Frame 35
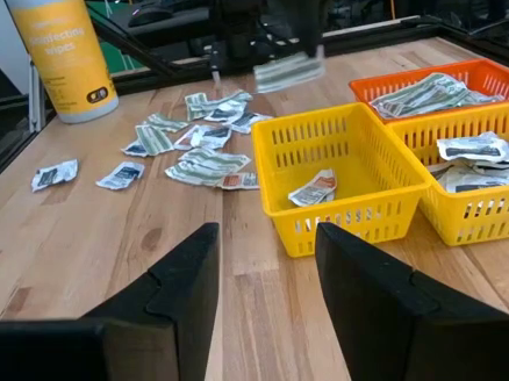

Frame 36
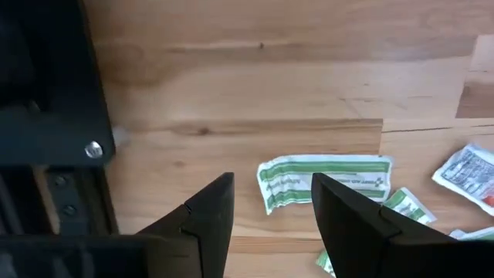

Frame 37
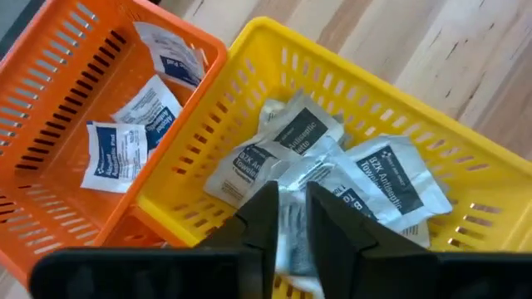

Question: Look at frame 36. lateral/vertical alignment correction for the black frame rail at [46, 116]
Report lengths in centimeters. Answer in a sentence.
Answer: The offset is 12.2 cm left and 2.2 cm up.

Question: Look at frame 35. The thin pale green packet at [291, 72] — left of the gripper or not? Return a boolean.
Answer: False

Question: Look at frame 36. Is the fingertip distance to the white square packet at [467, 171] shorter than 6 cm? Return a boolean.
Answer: False

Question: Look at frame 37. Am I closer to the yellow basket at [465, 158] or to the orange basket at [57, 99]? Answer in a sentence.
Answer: That would be the yellow basket.

